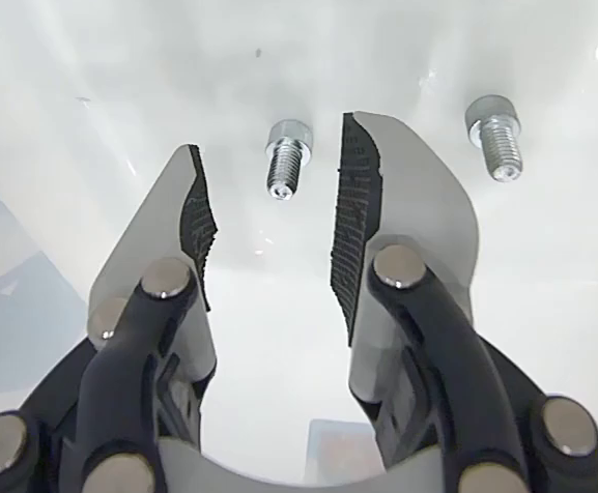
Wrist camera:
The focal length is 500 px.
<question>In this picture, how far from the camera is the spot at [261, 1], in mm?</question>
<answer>about 107 mm</answer>
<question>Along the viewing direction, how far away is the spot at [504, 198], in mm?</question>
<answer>about 148 mm</answer>
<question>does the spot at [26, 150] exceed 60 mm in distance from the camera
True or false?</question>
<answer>true</answer>
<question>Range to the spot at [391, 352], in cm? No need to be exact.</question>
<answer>about 8 cm</answer>
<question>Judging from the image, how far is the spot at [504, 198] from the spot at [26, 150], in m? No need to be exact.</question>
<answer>about 0.15 m</answer>
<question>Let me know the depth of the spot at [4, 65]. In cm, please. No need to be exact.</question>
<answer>about 13 cm</answer>
